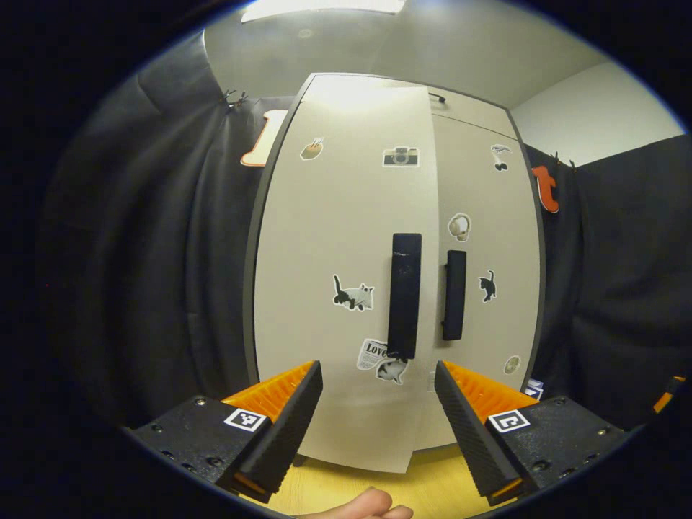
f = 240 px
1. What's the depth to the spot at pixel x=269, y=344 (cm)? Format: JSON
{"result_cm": 28.9}
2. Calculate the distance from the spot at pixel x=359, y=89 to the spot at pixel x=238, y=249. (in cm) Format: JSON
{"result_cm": 61.1}
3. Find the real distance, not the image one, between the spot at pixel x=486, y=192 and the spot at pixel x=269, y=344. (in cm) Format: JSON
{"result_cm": 43.9}
